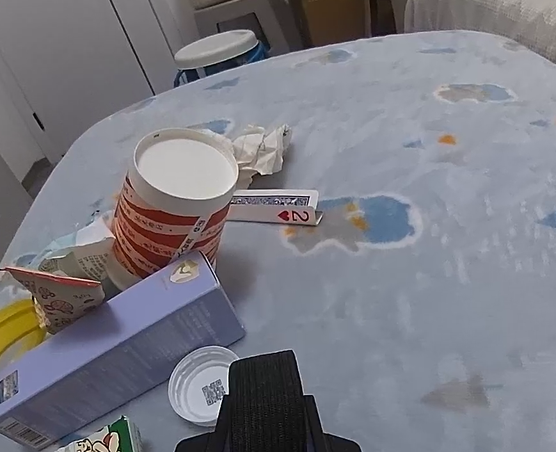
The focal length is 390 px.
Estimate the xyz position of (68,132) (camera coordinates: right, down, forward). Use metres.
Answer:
(-1.088, -0.546, 1.837)

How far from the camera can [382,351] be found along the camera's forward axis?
0.175 metres

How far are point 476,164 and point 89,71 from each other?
1885 millimetres

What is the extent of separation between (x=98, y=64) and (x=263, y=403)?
1.960 m

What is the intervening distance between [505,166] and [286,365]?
0.244m

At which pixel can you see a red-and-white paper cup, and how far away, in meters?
(174, 207), 0.172 meters

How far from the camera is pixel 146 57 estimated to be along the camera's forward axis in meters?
1.674

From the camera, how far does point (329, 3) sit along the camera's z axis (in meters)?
1.296

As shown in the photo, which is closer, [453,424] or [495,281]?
[453,424]

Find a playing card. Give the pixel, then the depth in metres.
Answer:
(278,207), 0.258 metres

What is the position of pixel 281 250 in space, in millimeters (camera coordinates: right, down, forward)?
(2, 15, 244)

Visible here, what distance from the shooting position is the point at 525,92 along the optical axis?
0.343 metres

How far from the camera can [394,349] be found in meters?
0.174

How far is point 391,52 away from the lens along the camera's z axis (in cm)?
48.5

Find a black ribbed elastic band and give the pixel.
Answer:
(265, 431)

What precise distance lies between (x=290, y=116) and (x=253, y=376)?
326 millimetres

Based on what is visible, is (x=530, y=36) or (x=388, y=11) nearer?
(x=530, y=36)

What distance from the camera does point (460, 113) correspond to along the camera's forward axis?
327 millimetres

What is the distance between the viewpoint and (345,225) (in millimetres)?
247

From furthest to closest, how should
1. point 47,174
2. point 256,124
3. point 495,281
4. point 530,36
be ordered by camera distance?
point 47,174 > point 530,36 > point 256,124 > point 495,281
